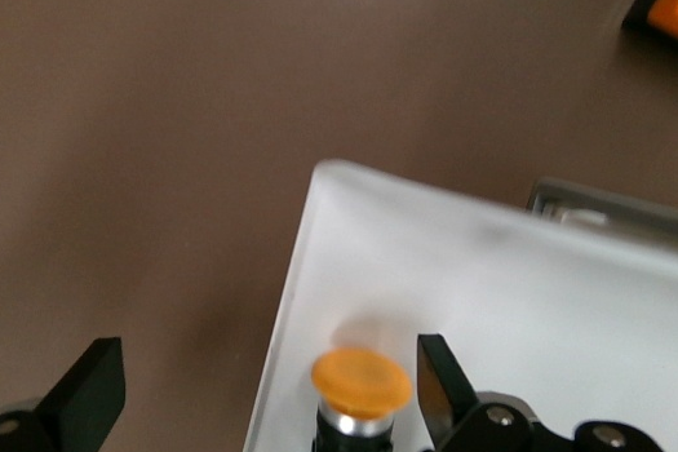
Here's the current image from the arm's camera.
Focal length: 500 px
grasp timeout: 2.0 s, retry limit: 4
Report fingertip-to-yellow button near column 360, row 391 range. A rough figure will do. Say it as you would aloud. five centimetres
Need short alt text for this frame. Gripper near an orange-capped object at a white tray
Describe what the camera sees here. A white tray or shallow box with a rounded corner sits on a plain brown surface, with an orange-capped object that has a silver collar and a dark body at the bottom. Black gripper fingers come in from the lower left and lower right. A metallic grey edge shows behind the tray on the right, and a bit of something orange and black is cut off at the top right corner.
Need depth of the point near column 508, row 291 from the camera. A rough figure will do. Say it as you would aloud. nineteen centimetres
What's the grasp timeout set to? 2.0 s
